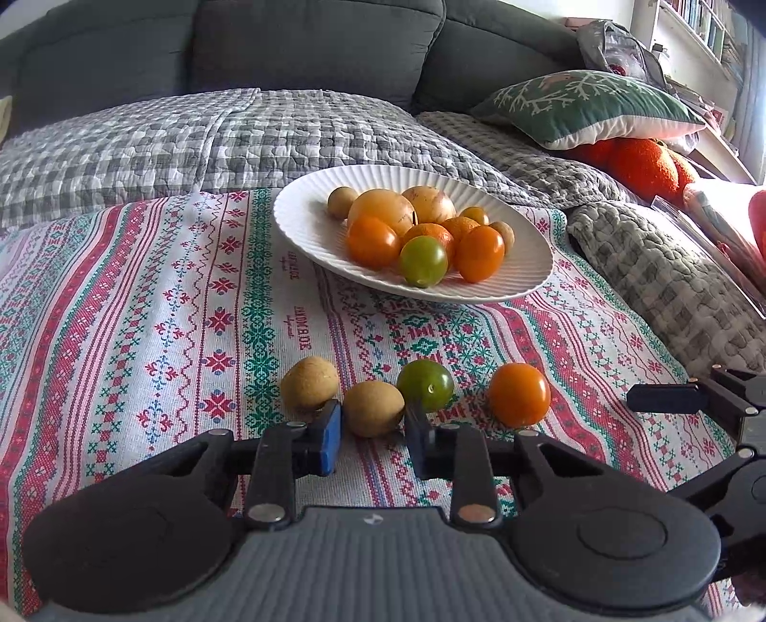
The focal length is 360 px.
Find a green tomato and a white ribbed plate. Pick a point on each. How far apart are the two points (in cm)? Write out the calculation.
Green tomato: at (425, 385), depth ≈ 16.0 cm
White ribbed plate: at (307, 225), depth ≈ 23.9 cm
Gap in the image plane ≈ 12.0 cm
Depth gap = 23.9 − 16.0 = 7.9 cm
Total distance = √(gap in the image plane² + depth gap²) = √(12.0² + 7.9²) = 14.4 cm
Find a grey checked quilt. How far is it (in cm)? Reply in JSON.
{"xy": [192, 139], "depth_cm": 29.5}
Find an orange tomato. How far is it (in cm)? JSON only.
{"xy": [520, 395], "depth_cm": 16.3}
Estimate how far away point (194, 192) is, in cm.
29.9
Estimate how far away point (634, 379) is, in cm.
20.9
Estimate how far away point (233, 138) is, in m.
0.319
